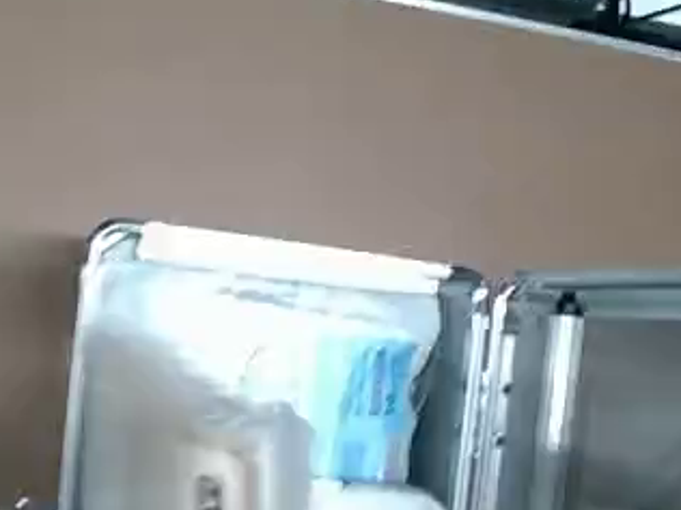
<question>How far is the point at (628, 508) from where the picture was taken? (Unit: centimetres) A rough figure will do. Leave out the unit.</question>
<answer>29</answer>
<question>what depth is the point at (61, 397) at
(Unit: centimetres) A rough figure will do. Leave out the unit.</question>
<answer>40</answer>
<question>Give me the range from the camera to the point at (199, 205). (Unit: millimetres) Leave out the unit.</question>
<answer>432</answer>
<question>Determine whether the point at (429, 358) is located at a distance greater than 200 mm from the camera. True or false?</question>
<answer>true</answer>
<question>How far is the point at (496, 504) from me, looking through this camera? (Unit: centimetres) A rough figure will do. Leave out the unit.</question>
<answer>33</answer>
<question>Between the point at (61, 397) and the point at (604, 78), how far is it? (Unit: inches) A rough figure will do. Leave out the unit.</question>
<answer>14</answer>
